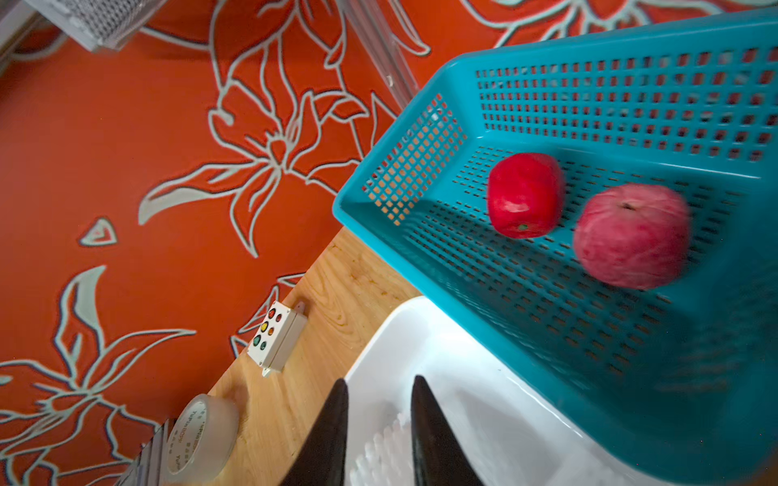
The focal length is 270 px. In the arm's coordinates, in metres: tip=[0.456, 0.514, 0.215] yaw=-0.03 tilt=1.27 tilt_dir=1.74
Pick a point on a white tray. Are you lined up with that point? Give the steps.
White tray: pixel (520, 441)
Where the gripper would land, going straight down: (514, 457)
Offset right in the image ~ 0.008 m
Offset up in the image ~ 0.009 m
Image right, in the arm's axes = (cos(yaw), sin(yaw)) = (cos(-0.03), sin(-0.03)) = (1.000, -0.030)
Image up, in the arm's axes = (-sin(yaw), cos(yaw)) = (0.030, 1.000)
Move = offset right * image right + offset up * image up = 0.008 * (1.000, -0.030) + 0.009 * (0.030, 1.000) = (0.008, 0.009) m
Target = tip + move = (0.456, 0.514) + (0.008, 0.009) = (0.464, 0.523) m
Length of the move = sqrt(0.008**2 + 0.009**2) = 0.012 m
Lined up (within 0.02 m)? 0.012 < 0.02, so yes
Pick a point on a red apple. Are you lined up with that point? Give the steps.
Red apple: pixel (630, 240)
Where the gripper would land, going straight down: (514, 457)
Offset right in the image ~ 0.123 m
Offset up in the image ~ 0.098 m
Image right, in the arm's axes = (cos(yaw), sin(yaw)) = (cos(-0.03), sin(-0.03)) = (1.000, -0.030)
Image up, in the arm's axes = (-sin(yaw), cos(yaw)) = (0.030, 1.000)
Move = offset right * image right + offset up * image up = 0.123 * (1.000, -0.030) + 0.098 * (0.030, 1.000) = (0.126, 0.094) m
Target = tip + move = (0.456, 0.514) + (0.126, 0.094) = (0.582, 0.608) m
Length of the move = sqrt(0.126**2 + 0.094**2) = 0.157 m
Lined up (within 0.02 m)? 0.157 >= 0.02, so no
